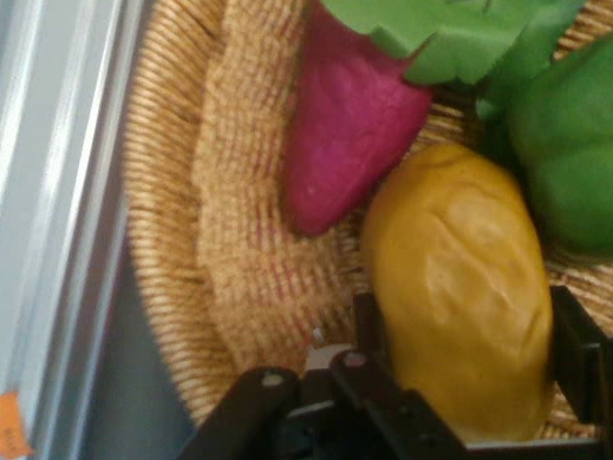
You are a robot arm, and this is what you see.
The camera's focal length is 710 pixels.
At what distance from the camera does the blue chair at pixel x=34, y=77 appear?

I can't find the blue chair in this picture.

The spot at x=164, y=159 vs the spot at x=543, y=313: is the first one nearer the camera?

No.

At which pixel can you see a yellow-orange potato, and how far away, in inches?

x=462, y=282, 6.5 inches

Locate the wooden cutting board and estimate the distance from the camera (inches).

I can't find the wooden cutting board in this picture.

